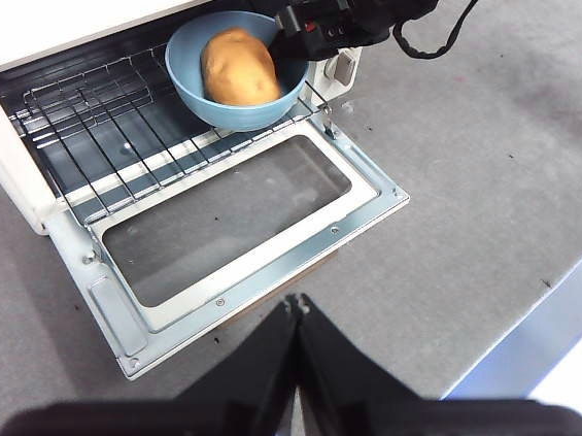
Am I right that the potato at pixel (239, 67) is wider than 0.04 m?
yes
Camera-to-potato at pixel (239, 67) range in m? Number only.
0.392
